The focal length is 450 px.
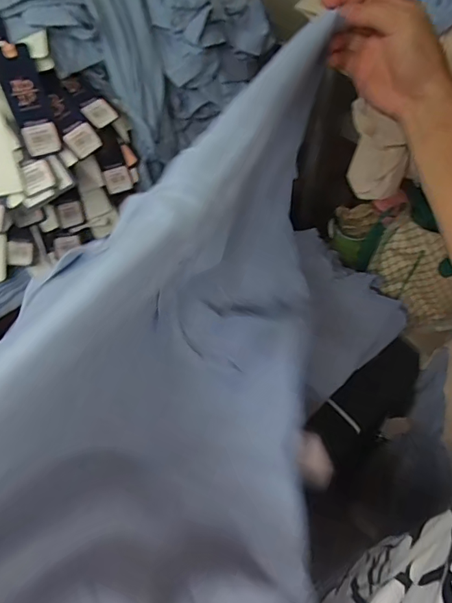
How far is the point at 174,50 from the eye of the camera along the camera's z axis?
0.63 meters

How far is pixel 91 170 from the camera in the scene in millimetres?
624

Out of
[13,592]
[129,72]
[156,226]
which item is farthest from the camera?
[129,72]

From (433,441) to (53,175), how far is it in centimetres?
71.0

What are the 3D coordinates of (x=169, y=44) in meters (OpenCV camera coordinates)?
(-0.080, -0.364, 0.627)

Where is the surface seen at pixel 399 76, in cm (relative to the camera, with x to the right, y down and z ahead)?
(13.5, -17.6, 34.9)

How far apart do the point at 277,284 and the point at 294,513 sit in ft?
0.84

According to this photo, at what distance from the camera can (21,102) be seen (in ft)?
1.68

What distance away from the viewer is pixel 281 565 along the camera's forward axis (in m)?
0.34

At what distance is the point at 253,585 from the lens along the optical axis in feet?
1.04

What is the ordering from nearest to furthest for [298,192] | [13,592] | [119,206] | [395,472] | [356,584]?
[13,592] < [356,584] < [119,206] < [395,472] < [298,192]

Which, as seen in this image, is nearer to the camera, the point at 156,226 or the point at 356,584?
the point at 156,226

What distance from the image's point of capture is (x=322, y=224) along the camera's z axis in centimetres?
109.0

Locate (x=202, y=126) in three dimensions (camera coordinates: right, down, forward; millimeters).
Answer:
(-39, -291, 739)

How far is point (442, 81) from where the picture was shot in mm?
339

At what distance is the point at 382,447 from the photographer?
0.97 metres

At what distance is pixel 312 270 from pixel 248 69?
346mm

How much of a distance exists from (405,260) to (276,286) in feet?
1.29

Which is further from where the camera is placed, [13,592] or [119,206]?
[119,206]

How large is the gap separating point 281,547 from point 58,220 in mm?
493

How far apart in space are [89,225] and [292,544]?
1.676 ft

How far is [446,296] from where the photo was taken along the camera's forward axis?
2.730 feet

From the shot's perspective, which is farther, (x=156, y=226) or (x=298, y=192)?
(x=298, y=192)
